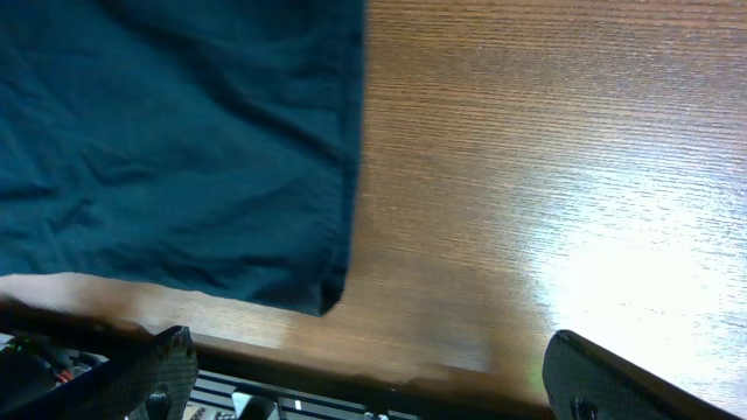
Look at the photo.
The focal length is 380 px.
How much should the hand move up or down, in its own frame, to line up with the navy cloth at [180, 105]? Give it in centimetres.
Up: 2.9 centimeters.
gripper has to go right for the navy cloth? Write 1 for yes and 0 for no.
0
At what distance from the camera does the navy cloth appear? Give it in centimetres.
25.1 centimeters.
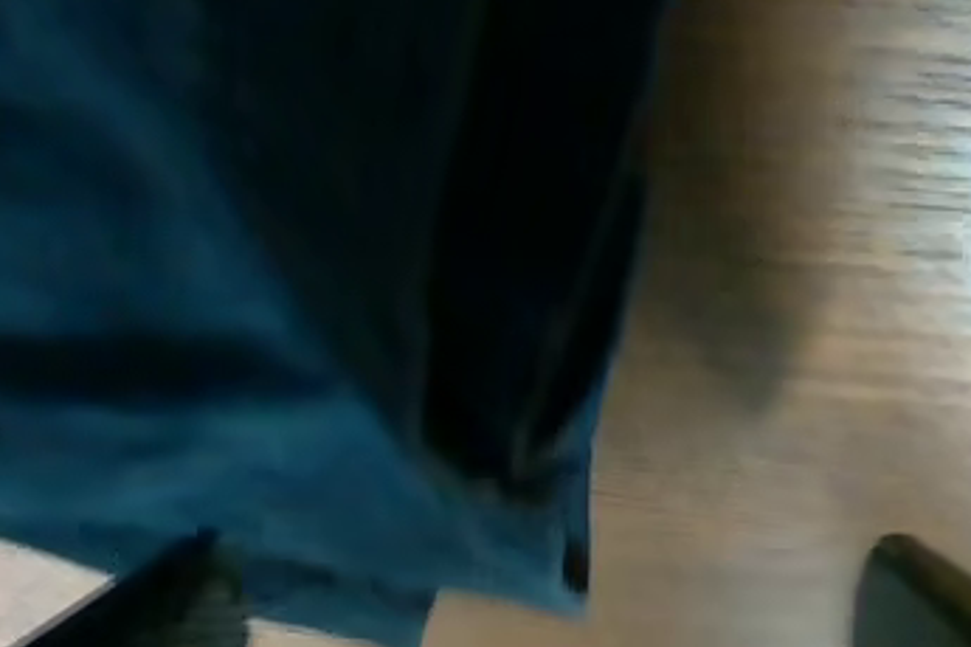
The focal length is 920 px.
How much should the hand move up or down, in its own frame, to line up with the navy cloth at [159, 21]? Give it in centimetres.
Up: 5.4 centimeters.
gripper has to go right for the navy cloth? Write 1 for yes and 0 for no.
0
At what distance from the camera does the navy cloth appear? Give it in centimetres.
8.6 centimeters.
